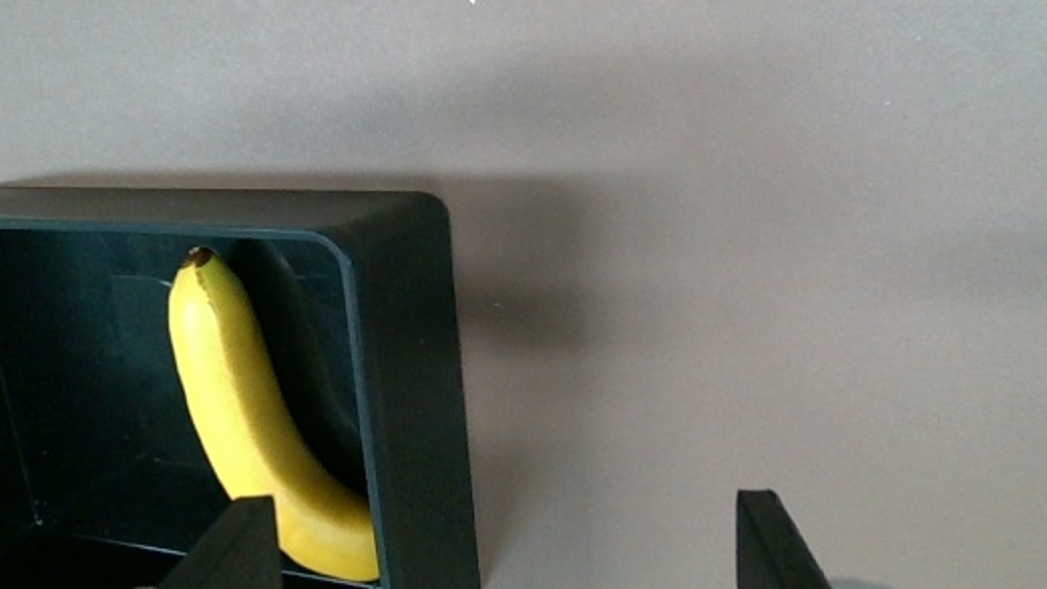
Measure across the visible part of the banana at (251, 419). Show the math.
True size ≈ 16.4 cm
Edge pixels: (172, 282), (342, 578)
Apparent size = sqrt((342 - 172)^2 + (578 - 282)^2) = 341 px
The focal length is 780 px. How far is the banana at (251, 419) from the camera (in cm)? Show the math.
Distance from the camera = focal length * true size / apparent size = 780 * 16.4 / 341 = 37.5 cm
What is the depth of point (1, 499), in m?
0.451
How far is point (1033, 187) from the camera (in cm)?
28.4
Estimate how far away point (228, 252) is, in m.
0.390
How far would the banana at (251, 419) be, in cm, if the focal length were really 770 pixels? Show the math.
Distance from the camera = focal length * true size / apparent size = 770 * 16.4 / 341 = 37.0 cm
